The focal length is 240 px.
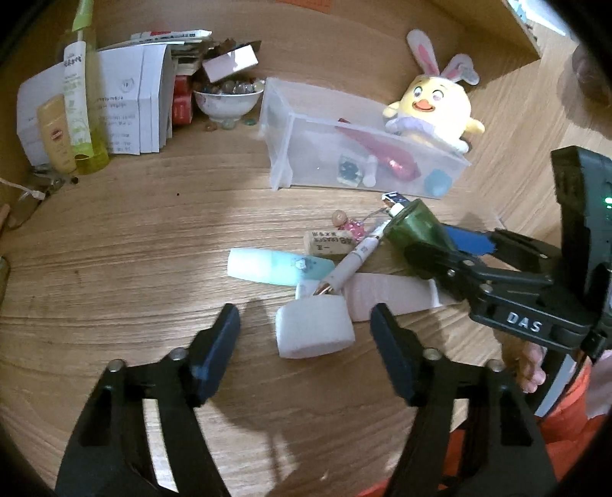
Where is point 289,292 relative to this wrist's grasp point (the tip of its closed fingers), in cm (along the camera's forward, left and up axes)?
(2.3, 1.0, 0.5)

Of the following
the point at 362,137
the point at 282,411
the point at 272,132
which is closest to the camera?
the point at 282,411

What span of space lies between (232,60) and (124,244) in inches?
10.62

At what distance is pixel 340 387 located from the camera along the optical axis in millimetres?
118

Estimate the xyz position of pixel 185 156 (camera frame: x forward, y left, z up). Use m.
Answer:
(0.227, 0.135, 0.102)

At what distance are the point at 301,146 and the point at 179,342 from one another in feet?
0.572

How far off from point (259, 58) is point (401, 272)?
1.269 feet

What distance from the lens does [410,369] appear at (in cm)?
6.4

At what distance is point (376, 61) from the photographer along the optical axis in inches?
13.49

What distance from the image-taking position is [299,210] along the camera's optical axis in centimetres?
20.9

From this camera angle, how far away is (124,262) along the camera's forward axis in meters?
0.132

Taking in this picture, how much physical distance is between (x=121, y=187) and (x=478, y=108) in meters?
0.613

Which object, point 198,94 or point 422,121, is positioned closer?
point 198,94

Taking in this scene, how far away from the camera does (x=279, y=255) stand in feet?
0.500

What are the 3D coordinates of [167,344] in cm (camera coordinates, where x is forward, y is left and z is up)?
(10.9, 7.9, -5.5)

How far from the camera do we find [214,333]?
3.38 inches

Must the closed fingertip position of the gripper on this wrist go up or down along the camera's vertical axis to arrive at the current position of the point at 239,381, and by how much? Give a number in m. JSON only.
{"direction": "down", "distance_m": 0.037}

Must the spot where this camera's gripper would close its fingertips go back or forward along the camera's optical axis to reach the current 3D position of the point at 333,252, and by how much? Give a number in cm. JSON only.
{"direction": "forward", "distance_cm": 4.1}

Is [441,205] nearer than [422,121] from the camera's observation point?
Yes

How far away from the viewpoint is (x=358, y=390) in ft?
0.387

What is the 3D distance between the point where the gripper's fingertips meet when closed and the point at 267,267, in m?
0.036

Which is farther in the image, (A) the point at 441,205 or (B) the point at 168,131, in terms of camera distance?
(A) the point at 441,205

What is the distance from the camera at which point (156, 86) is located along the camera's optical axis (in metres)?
0.159

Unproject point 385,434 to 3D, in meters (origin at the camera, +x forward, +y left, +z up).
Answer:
(0.101, -0.047, -0.110)

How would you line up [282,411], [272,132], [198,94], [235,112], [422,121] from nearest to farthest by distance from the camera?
[282,411]
[272,132]
[198,94]
[235,112]
[422,121]

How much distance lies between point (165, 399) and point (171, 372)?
0.013 meters

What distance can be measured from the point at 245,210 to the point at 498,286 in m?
0.188
